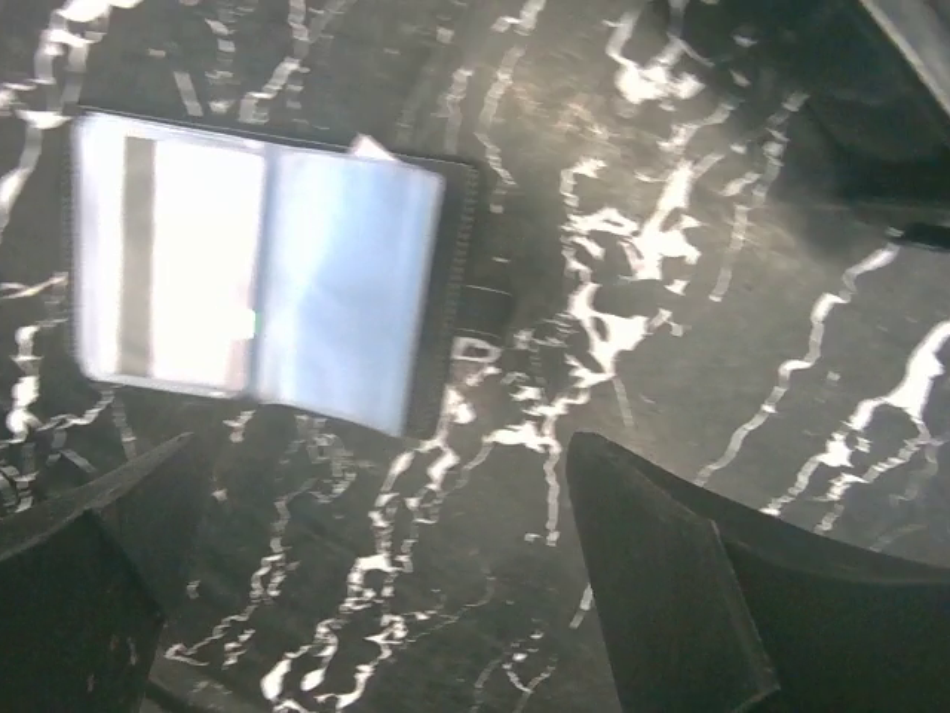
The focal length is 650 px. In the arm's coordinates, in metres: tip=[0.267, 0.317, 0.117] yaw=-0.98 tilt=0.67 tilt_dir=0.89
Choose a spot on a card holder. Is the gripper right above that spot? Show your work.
Card holder: at (410, 378)
Spot straight below the gripper: (446, 352)
Offset right in the image ~ -0.012 m
Offset up in the image ~ -0.007 m
Image right, in the arm's axes = (cos(yaw), sin(yaw)) = (cos(-0.98), sin(-0.98)) = (0.557, -0.830)
Image up, in the arm's axes = (-sin(yaw), cos(yaw)) = (0.830, 0.557)
Move = offset right * image right + offset up * image up = -0.012 * (0.557, -0.830) + (-0.007) * (0.830, 0.557) = (-0.012, 0.006) m
Goal = tip + move = (0.267, 0.317) + (-0.012, 0.006) = (0.255, 0.323) m
Length of the move = sqrt((-0.012)**2 + 0.006**2) = 0.013 m
Lined up (within 0.02 m)? 0.013 < 0.02, so yes
